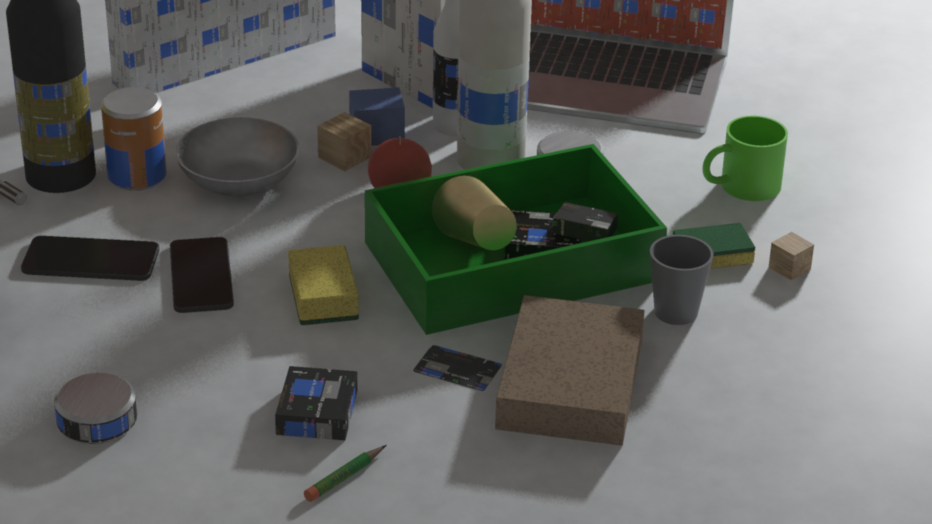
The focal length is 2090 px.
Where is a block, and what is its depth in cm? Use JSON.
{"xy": [791, 255], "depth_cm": 244.9}
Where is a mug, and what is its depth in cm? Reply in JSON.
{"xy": [751, 159], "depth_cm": 257.2}
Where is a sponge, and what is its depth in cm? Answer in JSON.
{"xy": [323, 284], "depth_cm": 237.7}
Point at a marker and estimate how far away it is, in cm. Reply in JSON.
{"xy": [341, 474], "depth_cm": 214.2}
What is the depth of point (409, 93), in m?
2.801
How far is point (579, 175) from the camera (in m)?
2.578
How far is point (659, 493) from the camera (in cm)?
214.5
